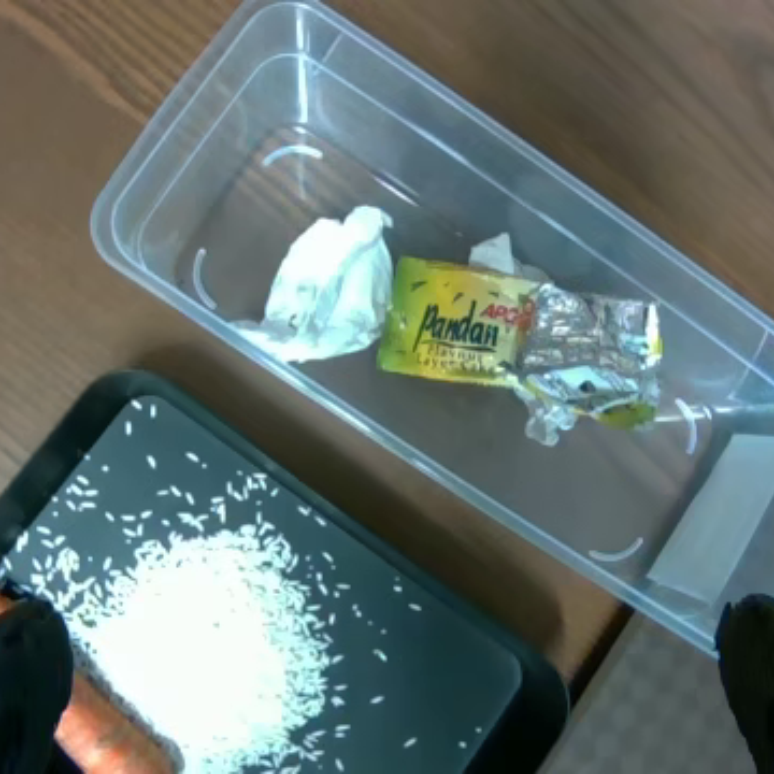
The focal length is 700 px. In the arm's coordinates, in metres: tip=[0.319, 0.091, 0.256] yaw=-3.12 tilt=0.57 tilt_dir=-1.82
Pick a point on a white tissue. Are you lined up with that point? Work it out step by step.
White tissue: pixel (330, 289)
Where the gripper would land: (299, 499)
Offset right in the picture ~ 0.010 m
Offset up in the picture ~ 0.100 m
Picture right, in the arm's axes = (cos(yaw), sin(yaw)) = (cos(-3.12), sin(-3.12)) = (-1.000, -0.022)
Picture up, in the arm's axes = (-sin(yaw), cos(yaw)) = (0.022, -1.000)
Move = offset right * picture right + offset up * picture up = 0.010 * (-1.000, -0.022) + 0.100 * (0.022, -1.000) = (-0.008, -0.100) m
Target = tip + move = (0.319, 0.091) + (-0.008, -0.100) = (0.311, -0.009) m
Length of the move = sqrt((-0.008)**2 + (-0.100)**2) = 0.100 m
Lined up (within 0.02 m)? 0.100 >= 0.02, so no
